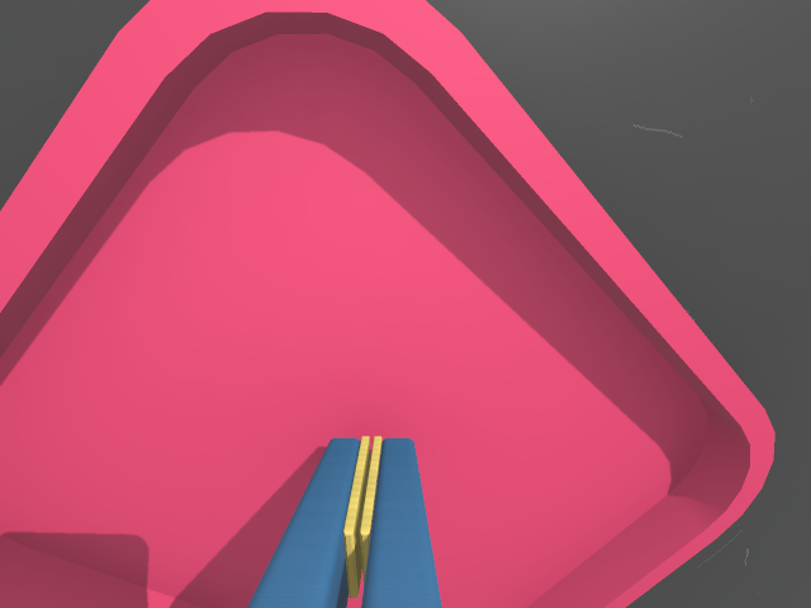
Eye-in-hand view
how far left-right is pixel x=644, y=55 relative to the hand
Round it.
Right 5 centimetres
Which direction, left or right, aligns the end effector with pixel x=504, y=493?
Right
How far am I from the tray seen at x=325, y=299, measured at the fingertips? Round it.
4 centimetres
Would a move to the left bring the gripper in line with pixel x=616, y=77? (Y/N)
N
